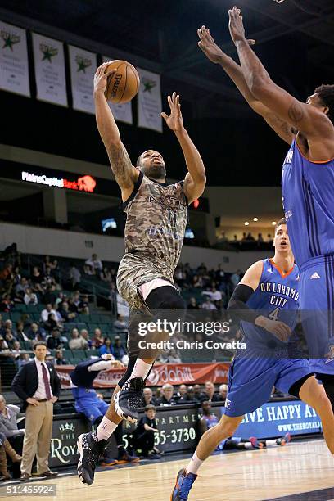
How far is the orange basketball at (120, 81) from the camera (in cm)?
568.8
